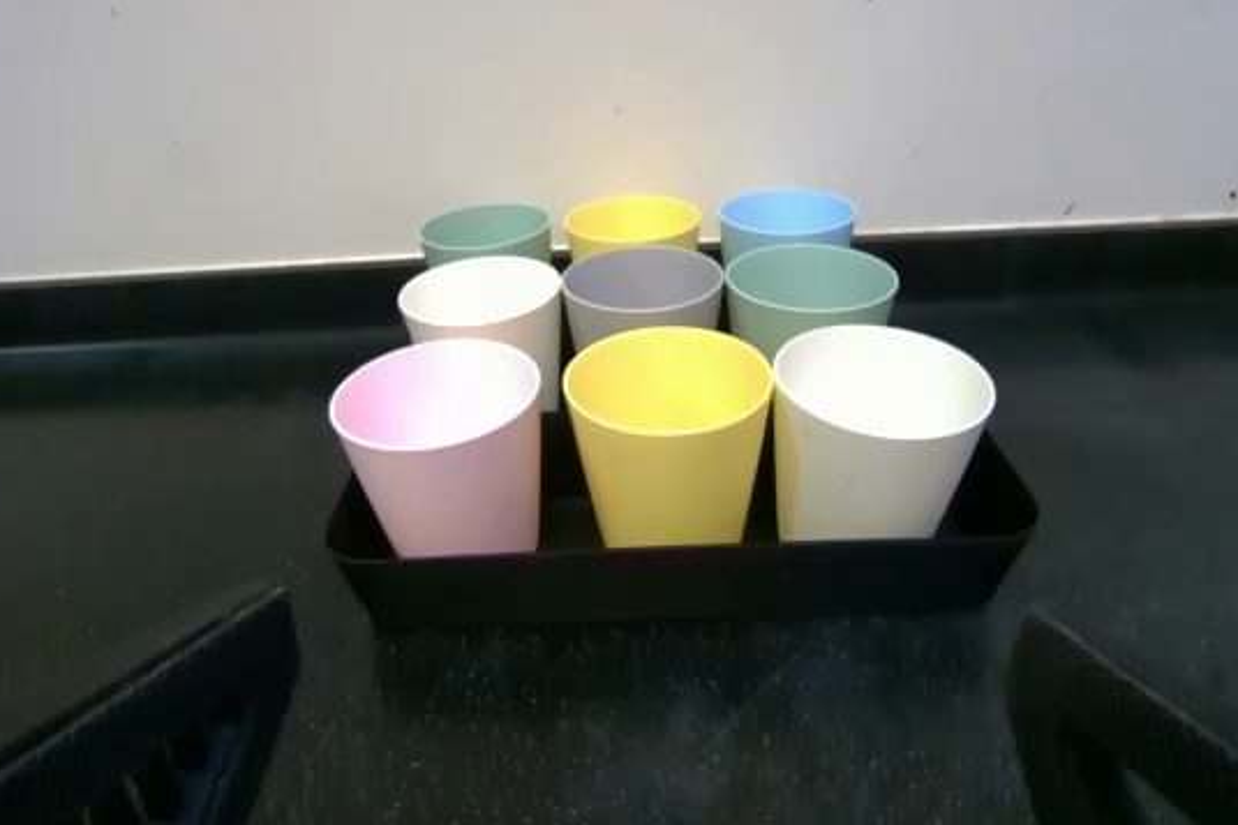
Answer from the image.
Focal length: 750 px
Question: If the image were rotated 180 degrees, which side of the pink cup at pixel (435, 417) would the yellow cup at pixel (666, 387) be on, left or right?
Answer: left

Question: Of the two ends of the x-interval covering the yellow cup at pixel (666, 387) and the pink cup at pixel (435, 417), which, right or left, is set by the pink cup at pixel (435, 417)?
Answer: left

